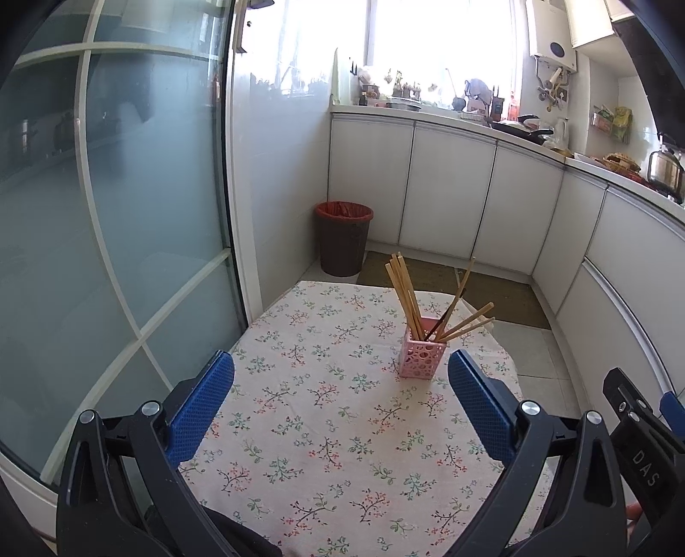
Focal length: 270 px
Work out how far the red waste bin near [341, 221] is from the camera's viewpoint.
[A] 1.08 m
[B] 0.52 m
A
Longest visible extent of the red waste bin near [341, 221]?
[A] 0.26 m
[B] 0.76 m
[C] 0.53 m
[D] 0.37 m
D
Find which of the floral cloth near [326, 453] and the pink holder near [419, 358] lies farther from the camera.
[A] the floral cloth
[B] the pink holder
B
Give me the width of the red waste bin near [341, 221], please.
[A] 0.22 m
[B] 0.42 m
A
